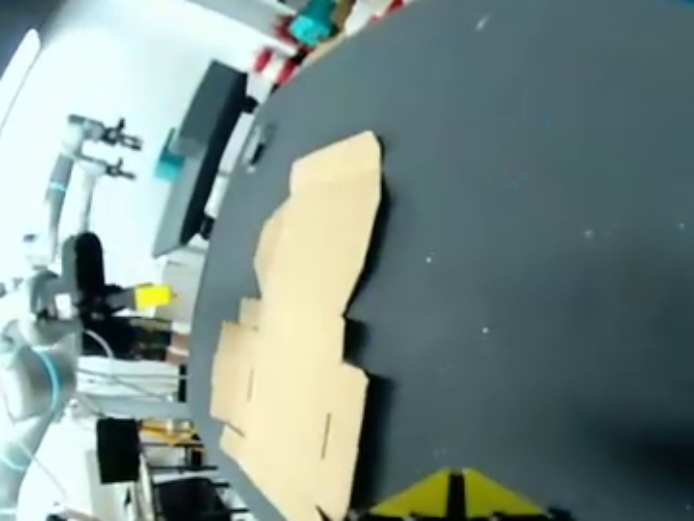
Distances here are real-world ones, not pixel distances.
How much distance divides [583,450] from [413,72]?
0.372 meters

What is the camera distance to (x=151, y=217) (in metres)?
2.975

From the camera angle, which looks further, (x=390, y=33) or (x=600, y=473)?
(x=390, y=33)

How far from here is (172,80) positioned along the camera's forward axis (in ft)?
9.813

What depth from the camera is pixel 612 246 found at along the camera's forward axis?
174 mm

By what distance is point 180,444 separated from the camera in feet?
7.563

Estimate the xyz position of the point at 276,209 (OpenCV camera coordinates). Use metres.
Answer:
(-0.102, -0.073, 0.570)

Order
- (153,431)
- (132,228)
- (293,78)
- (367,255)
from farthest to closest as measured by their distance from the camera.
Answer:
(132,228) → (153,431) → (293,78) → (367,255)

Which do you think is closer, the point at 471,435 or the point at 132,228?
the point at 471,435

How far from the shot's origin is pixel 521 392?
195 mm

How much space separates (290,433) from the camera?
38.8 cm

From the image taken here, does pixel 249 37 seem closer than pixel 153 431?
No

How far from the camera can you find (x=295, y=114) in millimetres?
642

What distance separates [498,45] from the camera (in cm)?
29.1

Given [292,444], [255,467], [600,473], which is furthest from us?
[255,467]

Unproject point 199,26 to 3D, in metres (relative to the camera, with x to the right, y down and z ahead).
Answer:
(-1.413, -2.041, 2.956)

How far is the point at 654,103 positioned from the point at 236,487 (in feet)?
2.063

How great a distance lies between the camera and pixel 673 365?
0.431 ft

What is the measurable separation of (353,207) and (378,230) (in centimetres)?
5.5

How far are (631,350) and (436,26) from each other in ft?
1.249

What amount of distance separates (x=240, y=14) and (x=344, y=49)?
122.66 inches

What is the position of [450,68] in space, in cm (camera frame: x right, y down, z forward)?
(8.3, -17.9, 33.4)

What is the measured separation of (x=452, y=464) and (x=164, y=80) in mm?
3611
